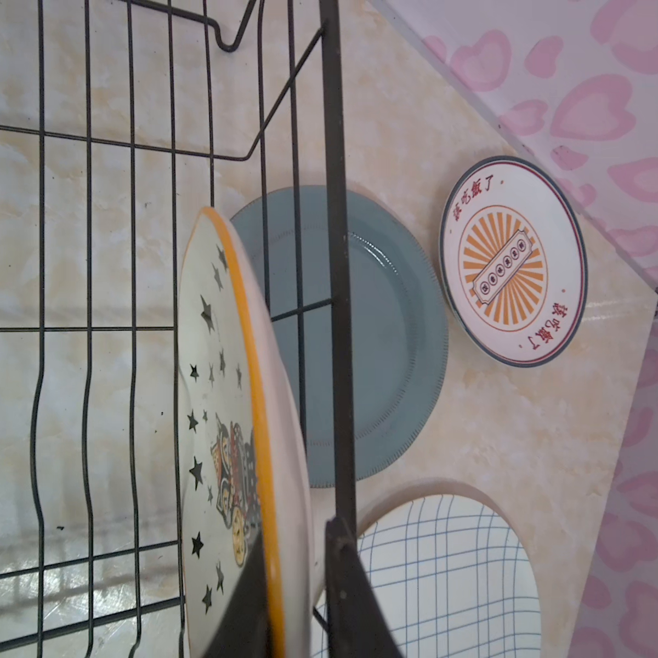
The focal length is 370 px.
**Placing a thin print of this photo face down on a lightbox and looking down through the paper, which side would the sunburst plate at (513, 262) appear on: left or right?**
Left.

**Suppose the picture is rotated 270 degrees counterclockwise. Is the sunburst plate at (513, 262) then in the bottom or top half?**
Bottom.

